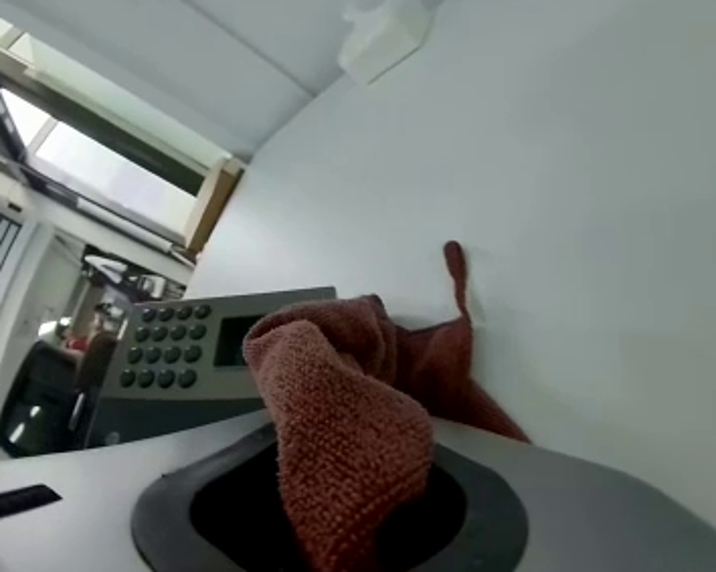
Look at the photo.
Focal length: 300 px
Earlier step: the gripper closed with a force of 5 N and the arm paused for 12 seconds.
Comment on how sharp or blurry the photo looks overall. The photo is somewhat soft and lacks fine detail, especially in the background.
Which has the lower depth value, pixel (270, 31) or the bunched rust-red terry cloth at (342, 431)? Answer in a sentence. Of the bunched rust-red terry cloth at (342, 431) and pixel (270, 31), the one nearer the lens is the bunched rust-red terry cloth at (342, 431).
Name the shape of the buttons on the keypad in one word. Round
Estimate the camera's range to pixel (172, 197). Tell me briefly. The z-distance from the camera to pixel (172, 197) is 2363 mm.
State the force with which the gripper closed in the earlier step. The gripper closed with a force of 5 N.
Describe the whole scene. A crumpled reddish-brown cloth with a hanging loop sits in front of the camera, partly over a dark opening in a grey surface. Behind it are a pale, smooth surface and a grey panel with rows of round dark buttons and a small dark display. Bright windows and a cluttered room are visible on the left.
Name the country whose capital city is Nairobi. Kenya
